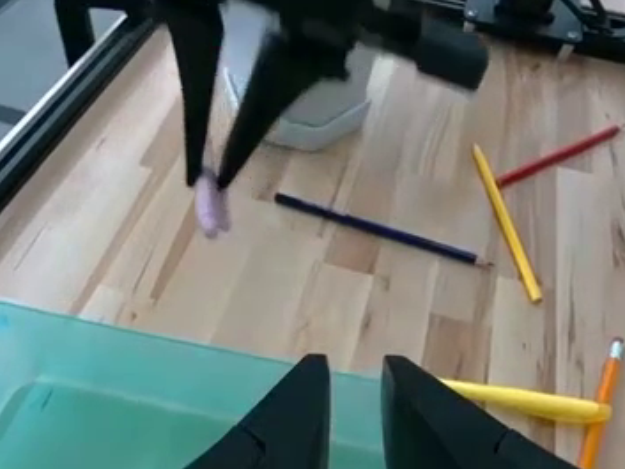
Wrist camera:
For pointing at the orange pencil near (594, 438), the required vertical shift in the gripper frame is down.
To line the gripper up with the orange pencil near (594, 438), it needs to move 16 cm to the right.
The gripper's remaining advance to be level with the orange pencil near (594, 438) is 20 cm.
